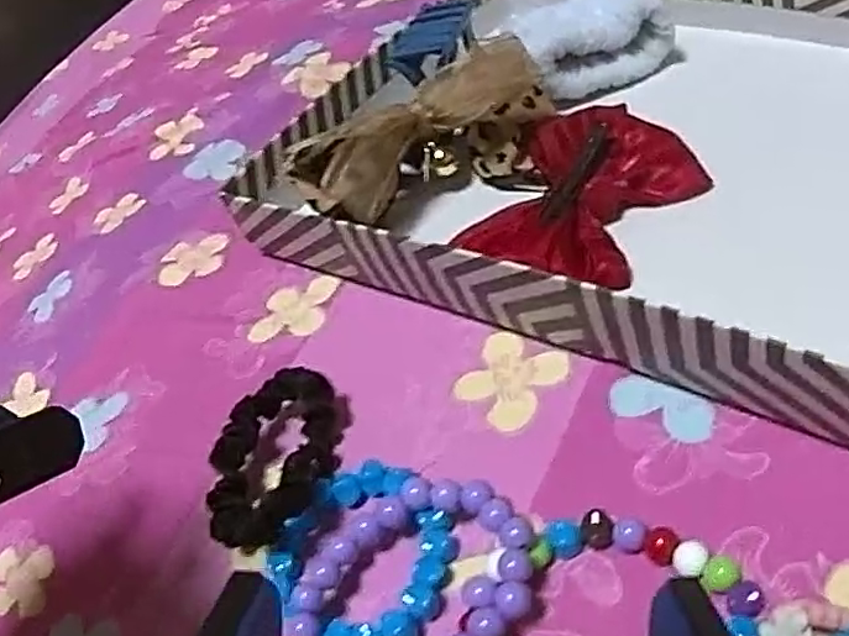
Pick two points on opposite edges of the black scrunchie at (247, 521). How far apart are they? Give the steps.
True span ≈ 6.3 cm
Opposite edges: (211, 530), (329, 384)
Span in the image = √((329 − 211)² + (530 − 384)²) = 188 px
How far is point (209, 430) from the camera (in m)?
0.281
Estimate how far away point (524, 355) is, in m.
0.254
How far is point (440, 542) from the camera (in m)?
0.212
